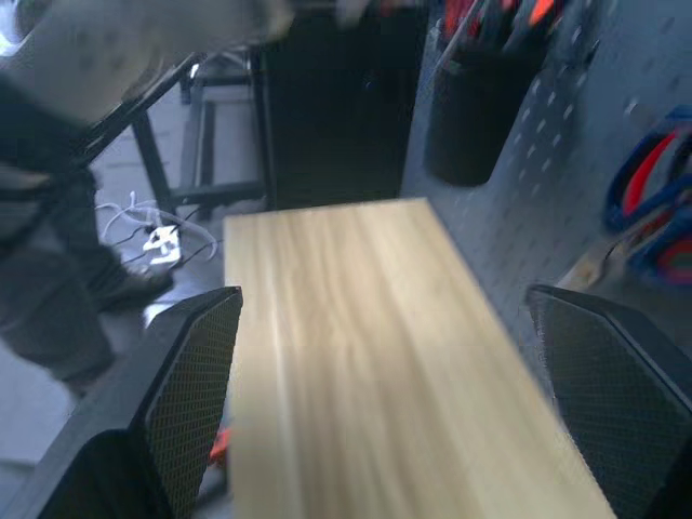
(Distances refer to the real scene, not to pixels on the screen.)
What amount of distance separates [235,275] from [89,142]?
28.5 centimetres

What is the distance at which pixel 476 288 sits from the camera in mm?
494

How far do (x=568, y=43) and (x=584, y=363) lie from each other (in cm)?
32.1

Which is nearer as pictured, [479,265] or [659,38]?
[659,38]

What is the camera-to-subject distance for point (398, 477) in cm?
33.3

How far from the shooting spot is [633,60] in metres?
0.263

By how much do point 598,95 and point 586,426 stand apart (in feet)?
0.951

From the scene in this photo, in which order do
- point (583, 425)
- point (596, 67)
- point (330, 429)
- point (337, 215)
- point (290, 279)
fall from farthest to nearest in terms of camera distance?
1. point (337, 215)
2. point (290, 279)
3. point (330, 429)
4. point (596, 67)
5. point (583, 425)

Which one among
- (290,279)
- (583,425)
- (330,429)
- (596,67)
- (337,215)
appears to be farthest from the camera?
(337,215)

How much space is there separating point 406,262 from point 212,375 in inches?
17.83

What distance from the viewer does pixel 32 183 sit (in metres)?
0.222

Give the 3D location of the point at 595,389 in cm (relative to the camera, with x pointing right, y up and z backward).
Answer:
(4.7, -2.4, -7.8)

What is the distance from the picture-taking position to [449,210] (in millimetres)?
565

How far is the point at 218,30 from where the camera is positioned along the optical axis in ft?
0.618

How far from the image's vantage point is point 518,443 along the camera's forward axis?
35.3 centimetres

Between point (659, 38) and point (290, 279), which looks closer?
point (659, 38)

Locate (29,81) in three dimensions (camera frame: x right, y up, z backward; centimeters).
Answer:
(-14.0, 8.0, -18.9)

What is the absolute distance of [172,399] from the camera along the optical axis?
0.065m

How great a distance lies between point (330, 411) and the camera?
37.3cm

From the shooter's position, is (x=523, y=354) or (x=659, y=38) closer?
(x=659, y=38)

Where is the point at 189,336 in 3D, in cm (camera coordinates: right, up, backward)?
(-2.6, -1.3, -7.3)

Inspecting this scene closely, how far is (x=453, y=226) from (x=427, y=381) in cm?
23.4

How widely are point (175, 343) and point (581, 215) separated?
1.080ft
